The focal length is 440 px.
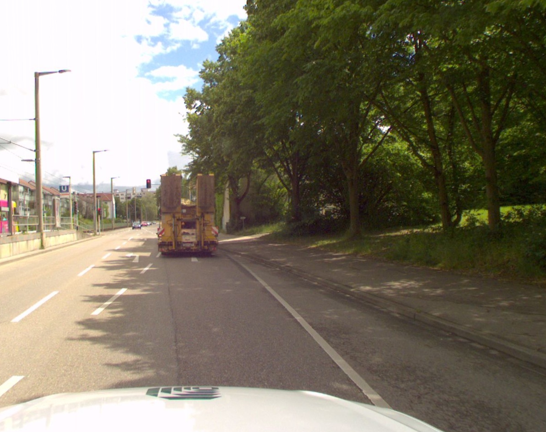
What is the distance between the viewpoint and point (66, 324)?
6206 mm

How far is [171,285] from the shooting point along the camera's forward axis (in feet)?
34.3

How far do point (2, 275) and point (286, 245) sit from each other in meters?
13.9

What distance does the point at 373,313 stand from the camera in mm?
7739

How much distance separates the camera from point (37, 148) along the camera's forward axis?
21848 mm

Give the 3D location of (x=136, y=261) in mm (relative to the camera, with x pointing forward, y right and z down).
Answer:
(16757, -5406, 1762)

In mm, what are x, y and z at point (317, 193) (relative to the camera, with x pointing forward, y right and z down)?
(28151, 2383, -1372)

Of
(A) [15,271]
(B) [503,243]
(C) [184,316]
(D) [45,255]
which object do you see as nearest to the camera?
(C) [184,316]

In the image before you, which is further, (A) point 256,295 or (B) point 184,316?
(A) point 256,295

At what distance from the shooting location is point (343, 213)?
93.4 feet

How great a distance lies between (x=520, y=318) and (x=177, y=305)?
514 cm

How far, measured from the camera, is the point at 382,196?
93.8ft

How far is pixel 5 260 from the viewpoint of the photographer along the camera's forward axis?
599 inches

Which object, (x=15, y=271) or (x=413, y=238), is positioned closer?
(x=15, y=271)

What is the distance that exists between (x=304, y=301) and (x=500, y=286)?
3.58 meters

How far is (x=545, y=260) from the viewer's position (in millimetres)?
9901

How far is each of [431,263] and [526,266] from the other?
2587 mm

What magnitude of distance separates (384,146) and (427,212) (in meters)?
4.87

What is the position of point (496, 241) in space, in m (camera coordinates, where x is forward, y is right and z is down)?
(12.30, 5.23, 0.62)

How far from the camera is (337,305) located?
8.28 metres

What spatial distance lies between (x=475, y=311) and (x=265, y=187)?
3333 cm

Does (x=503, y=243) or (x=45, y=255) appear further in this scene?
(x=45, y=255)

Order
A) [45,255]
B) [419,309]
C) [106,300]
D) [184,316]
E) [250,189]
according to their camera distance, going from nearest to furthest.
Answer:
1. [184,316]
2. [419,309]
3. [106,300]
4. [45,255]
5. [250,189]
